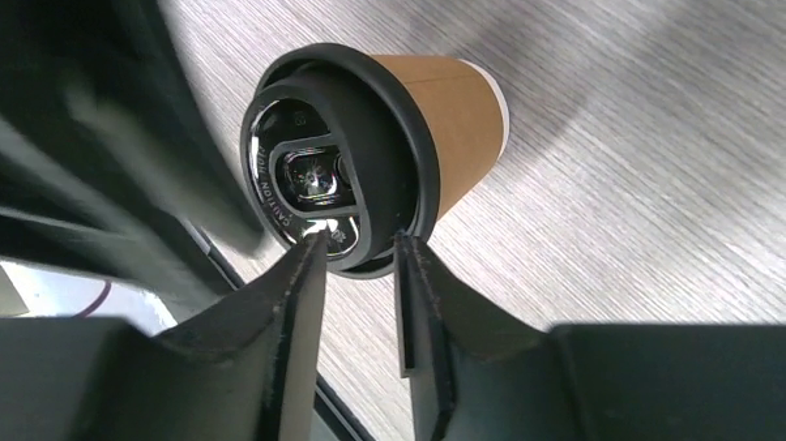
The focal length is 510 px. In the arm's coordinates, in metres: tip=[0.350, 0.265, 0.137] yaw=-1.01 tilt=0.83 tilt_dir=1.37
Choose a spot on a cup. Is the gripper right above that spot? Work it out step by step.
Cup: at (363, 145)
Spot straight below the gripper: (414, 215)
Offset right in the image ~ -0.011 m
Offset up in the image ~ 0.026 m
Image right, in the arm's axes = (cos(yaw), sin(yaw)) = (cos(-1.01), sin(-1.01)) = (0.532, -0.847)
Image up, in the arm's axes = (-sin(yaw), cos(yaw)) = (0.847, 0.532)
Move = offset right * image right + offset up * image up = -0.011 * (0.532, -0.847) + 0.026 * (0.847, 0.532) = (0.016, 0.023) m
New position = tip + move = (0.350, 0.265) + (0.016, 0.023) = (0.366, 0.288) m
Distance to move = sqrt(0.016**2 + 0.023**2) = 0.028 m
Lined up (within 0.02 m)? 0.028 >= 0.02, so no
